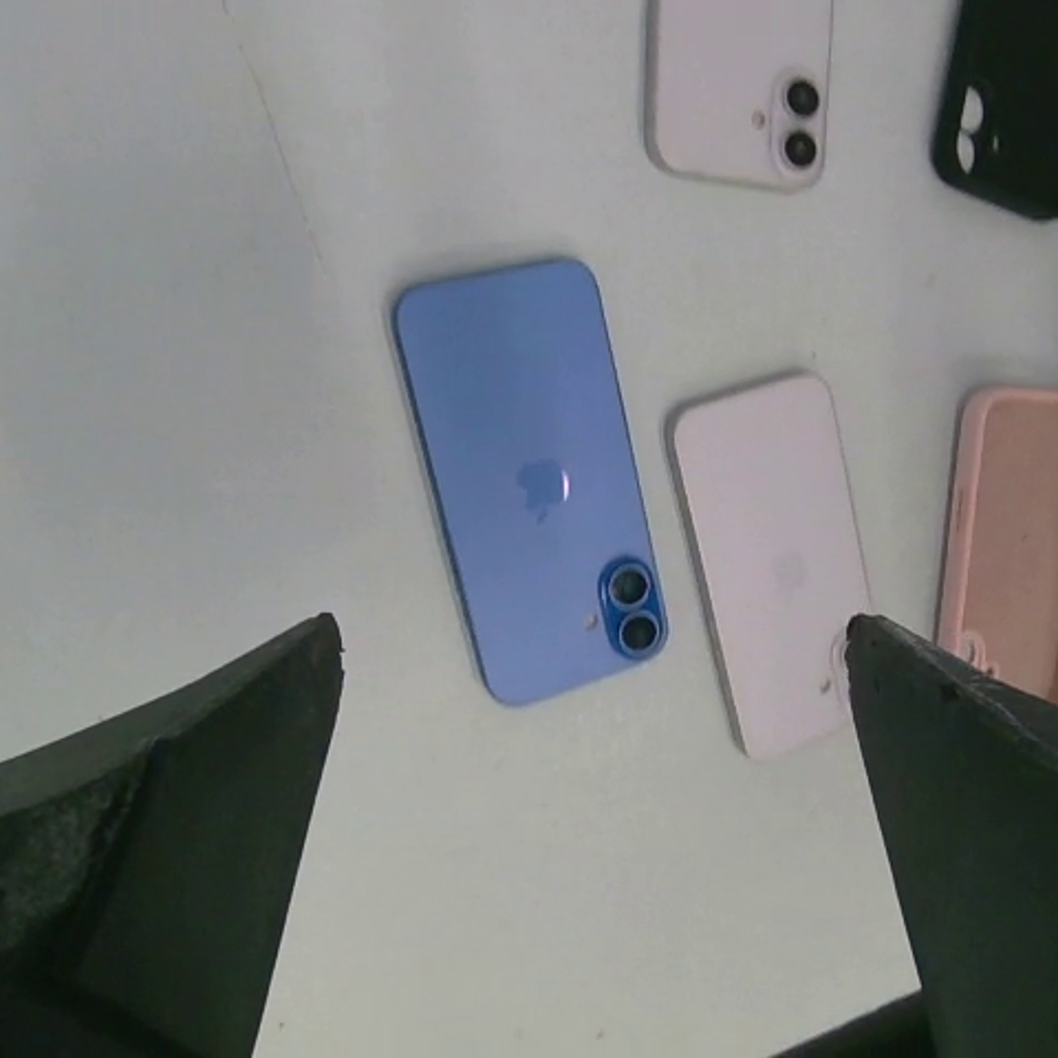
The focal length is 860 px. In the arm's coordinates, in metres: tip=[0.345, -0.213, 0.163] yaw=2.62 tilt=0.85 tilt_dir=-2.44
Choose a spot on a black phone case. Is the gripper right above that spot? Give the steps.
Black phone case: at (1039, 56)
Spot straight below the gripper: (433, 550)
Error right in the picture ~ 0.249 m
Error up in the picture ~ 0.194 m
Picture right, in the arm's axes = (cos(yaw), sin(yaw)) = (cos(2.62), sin(2.62)) = (-0.867, 0.498)
Picture up, in the arm's axes = (-sin(yaw), cos(yaw)) = (-0.498, -0.867)
Move = error right * picture right + error up * picture up = 0.249 * (-0.867, 0.498) + 0.194 * (-0.498, -0.867) = (-0.312, -0.044) m
New position = tip + move = (0.345, -0.213) + (-0.312, -0.044) = (0.033, -0.257) m
Length of the move = sqrt((-0.312)**2 + (-0.044)**2) = 0.315 m
Lined up (within 0.02 m)? 0.315 >= 0.02, so no
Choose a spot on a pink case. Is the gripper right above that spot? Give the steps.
Pink case: at (1028, 441)
Spot straight below the gripper: (433, 550)
Error right in the picture ~ 0.260 m
Error up in the picture ~ 0.037 m
Picture right, in the arm's axes = (cos(yaw), sin(yaw)) = (cos(2.62), sin(2.62)) = (-0.867, 0.498)
Picture up, in the arm's axes = (-sin(yaw), cos(yaw)) = (-0.498, -0.867)
Move = error right * picture right + error up * picture up = 0.260 * (-0.867, 0.498) + 0.037 * (-0.498, -0.867) = (-0.244, 0.097) m
New position = tip + move = (0.345, -0.213) + (-0.244, 0.097) = (0.101, -0.116) m
Length of the move = sqrt((-0.244)**2 + 0.097**2) = 0.263 m
Lined up (within 0.02 m)? 0.263 >= 0.02, so no
